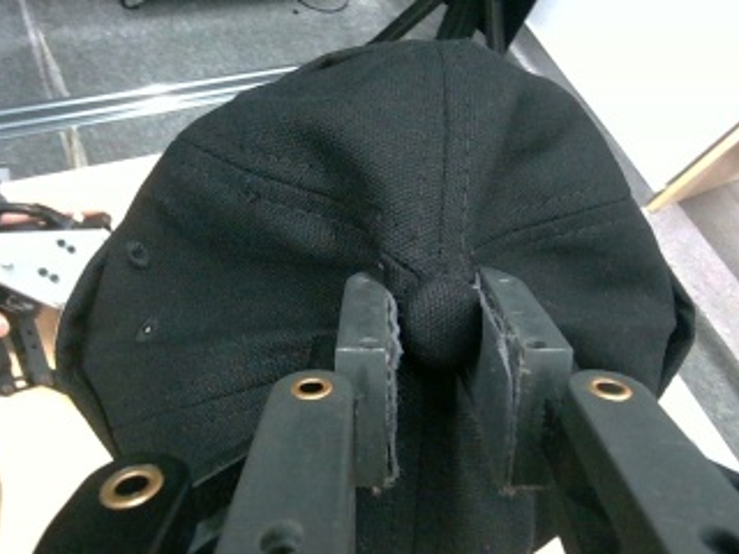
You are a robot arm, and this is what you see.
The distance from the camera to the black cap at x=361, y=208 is 108 millimetres.
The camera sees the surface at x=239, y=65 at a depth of 1415 millimetres.
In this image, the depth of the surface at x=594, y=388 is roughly 69 millimetres.
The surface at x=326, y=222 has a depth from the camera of 115 millimetres.
